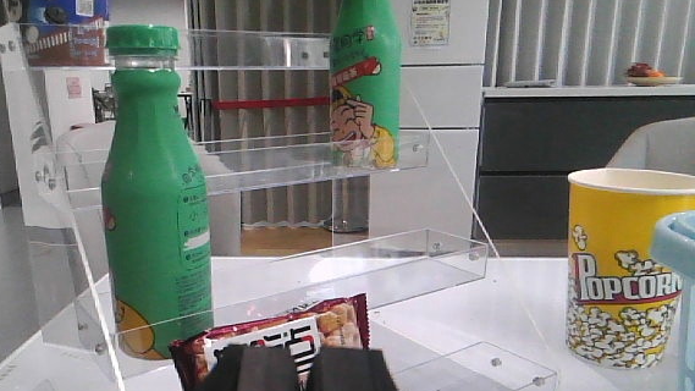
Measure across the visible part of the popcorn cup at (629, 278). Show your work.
Physical size ≈ 19.6 cm
Endpoints: (628, 367), (631, 169)
Size in the image = √((631 − 628)² + (367 − 169)²) = 198 px
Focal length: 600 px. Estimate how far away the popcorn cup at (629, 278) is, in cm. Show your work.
Depth = focal length × physical size / size in the image = 600 × 19.6 / 198 = 59.4 cm
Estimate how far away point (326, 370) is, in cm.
10.3
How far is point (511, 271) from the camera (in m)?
0.87
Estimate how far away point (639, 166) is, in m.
1.55
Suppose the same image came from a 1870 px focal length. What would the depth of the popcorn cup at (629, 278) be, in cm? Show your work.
Depth = focal length × physical size / size in the image = 1870 × 19.6 / 198 = 185.1 cm
